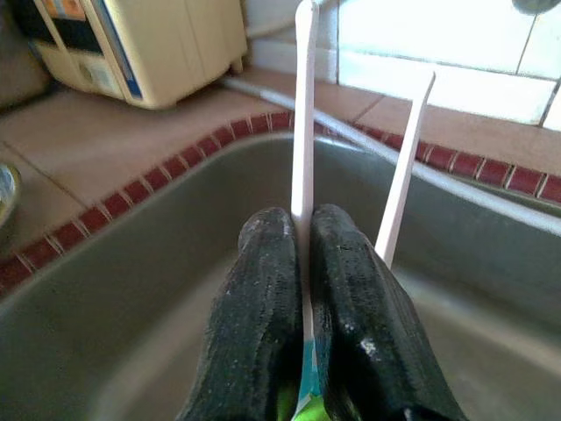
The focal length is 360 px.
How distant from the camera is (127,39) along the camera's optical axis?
0.954 feet

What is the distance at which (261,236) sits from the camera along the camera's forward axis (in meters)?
0.07

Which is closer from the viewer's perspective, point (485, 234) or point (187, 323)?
point (485, 234)

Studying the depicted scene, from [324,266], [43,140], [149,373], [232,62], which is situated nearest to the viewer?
[324,266]

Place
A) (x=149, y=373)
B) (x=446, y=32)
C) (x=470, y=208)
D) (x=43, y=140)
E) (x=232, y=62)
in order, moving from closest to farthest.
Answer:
(x=470, y=208) → (x=446, y=32) → (x=149, y=373) → (x=43, y=140) → (x=232, y=62)

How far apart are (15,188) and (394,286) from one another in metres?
0.27

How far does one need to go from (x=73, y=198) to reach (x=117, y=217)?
0.144 ft

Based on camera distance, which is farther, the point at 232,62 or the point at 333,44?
the point at 232,62

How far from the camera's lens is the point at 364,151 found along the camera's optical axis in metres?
0.29

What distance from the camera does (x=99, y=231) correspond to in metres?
0.26

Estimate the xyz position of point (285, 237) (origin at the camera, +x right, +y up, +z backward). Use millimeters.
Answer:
(1, -7, -73)

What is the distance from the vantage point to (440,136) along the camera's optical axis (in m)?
0.29

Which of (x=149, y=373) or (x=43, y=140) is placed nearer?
(x=149, y=373)

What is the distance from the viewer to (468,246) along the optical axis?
10.58 inches

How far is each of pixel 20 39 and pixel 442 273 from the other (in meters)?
0.52

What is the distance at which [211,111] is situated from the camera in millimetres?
360

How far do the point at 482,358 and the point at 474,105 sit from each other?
22.1cm

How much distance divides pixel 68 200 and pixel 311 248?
0.860 ft

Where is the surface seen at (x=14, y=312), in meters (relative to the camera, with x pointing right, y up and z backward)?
(-0.175, -0.073, -0.227)

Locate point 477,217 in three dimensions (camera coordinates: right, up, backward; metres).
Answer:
(0.143, -0.010, -0.248)

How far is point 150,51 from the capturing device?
30.6 centimetres

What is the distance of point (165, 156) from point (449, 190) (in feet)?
0.77

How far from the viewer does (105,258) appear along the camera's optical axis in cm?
26.9
